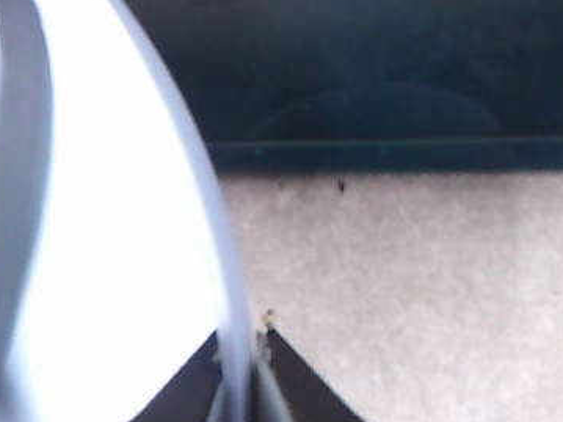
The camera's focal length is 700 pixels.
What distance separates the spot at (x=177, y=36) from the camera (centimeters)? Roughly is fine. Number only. 28
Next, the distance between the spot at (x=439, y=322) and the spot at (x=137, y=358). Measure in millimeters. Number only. 118
